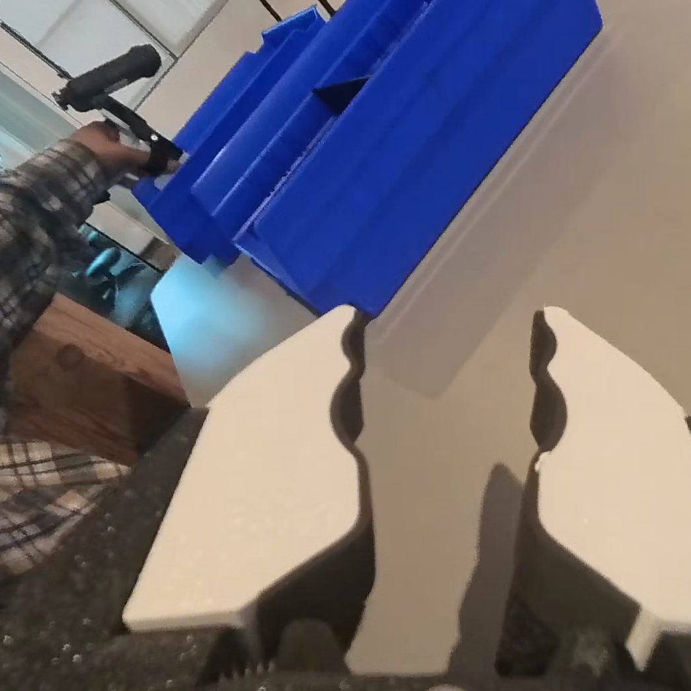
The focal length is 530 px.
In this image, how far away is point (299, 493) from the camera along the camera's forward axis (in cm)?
7.9

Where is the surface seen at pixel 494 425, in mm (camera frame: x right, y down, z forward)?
(72, 37, 236)

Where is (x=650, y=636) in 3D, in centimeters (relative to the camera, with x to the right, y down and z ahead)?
(3.5, 3.3, 5.4)

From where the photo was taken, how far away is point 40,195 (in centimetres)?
64.4

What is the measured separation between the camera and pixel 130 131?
749mm

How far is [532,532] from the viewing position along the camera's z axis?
0.07 metres

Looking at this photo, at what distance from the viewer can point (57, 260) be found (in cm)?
66.2

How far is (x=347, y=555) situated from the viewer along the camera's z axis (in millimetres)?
70

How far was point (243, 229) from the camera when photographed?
0.48m

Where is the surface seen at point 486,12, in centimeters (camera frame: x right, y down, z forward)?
(8.8, -19.7, 30.9)

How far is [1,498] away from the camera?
39.2 cm

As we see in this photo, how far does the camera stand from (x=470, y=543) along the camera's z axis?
0.697 ft
